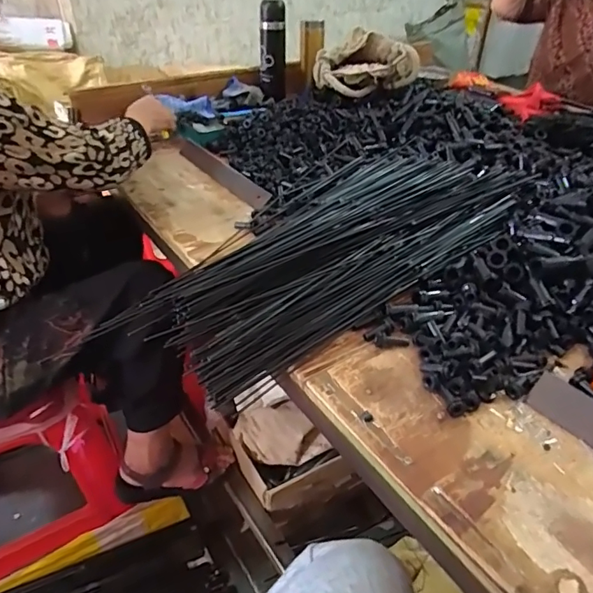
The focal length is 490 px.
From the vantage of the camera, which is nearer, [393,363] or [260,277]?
[393,363]

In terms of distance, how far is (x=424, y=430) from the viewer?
0.471 metres

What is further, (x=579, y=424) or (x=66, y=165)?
(x=66, y=165)

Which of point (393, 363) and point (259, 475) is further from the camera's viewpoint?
point (259, 475)

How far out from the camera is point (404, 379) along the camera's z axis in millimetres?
523

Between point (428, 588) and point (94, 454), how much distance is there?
2.385 ft

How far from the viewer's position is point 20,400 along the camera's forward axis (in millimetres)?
722

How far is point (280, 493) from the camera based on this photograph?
38.45 inches

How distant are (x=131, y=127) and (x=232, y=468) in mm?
712

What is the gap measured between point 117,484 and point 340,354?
649 millimetres

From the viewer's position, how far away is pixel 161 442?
3.037 feet

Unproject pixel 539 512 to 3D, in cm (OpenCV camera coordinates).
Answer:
(20.3, 18.1, 40.7)

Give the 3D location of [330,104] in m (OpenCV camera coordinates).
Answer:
(0.078, -0.439, 1.116)

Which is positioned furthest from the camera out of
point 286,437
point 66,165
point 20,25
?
point 20,25

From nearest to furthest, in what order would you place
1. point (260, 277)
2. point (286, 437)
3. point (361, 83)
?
point (260, 277), point (286, 437), point (361, 83)

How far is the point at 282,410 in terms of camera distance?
40.78 inches

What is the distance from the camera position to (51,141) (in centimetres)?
68.8

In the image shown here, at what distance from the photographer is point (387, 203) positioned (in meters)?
0.725

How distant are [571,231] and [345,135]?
0.490 metres

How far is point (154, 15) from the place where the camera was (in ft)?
7.114

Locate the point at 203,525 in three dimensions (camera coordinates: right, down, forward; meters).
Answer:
(-0.212, 0.521, 1.107)

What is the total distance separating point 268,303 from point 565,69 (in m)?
1.423

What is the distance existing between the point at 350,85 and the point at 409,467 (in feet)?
3.116
